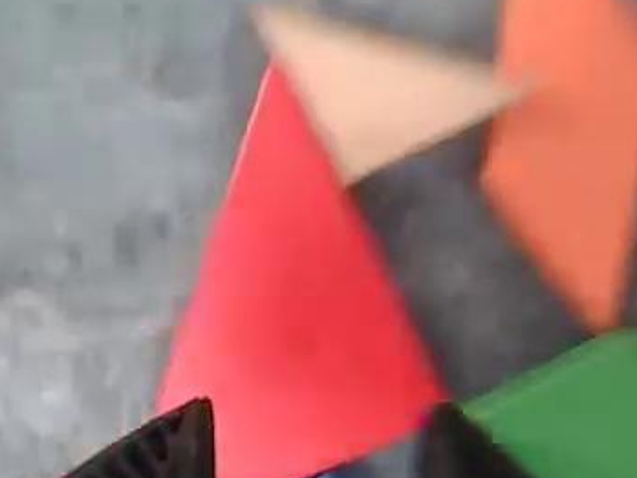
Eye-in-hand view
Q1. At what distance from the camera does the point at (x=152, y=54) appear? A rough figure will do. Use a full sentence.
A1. The point at (x=152, y=54) lies at roughly 0.15m from the camera.

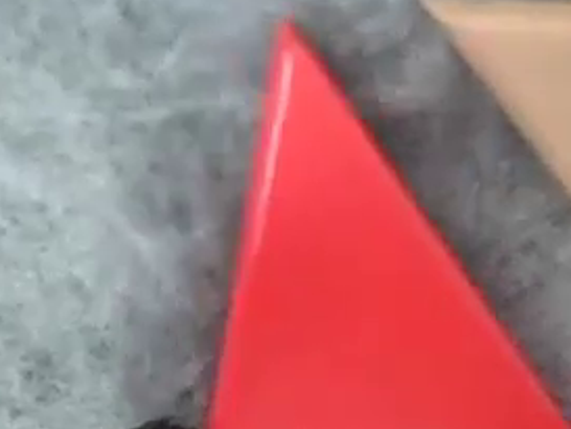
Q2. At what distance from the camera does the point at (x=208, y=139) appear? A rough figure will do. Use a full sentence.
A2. The point at (x=208, y=139) lies at roughly 0.10m from the camera.

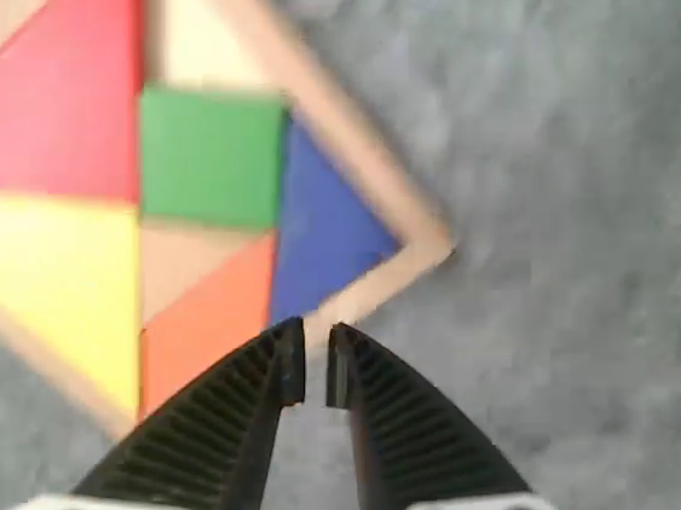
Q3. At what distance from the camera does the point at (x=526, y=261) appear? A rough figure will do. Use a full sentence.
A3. The point at (x=526, y=261) lies at roughly 0.17m from the camera.

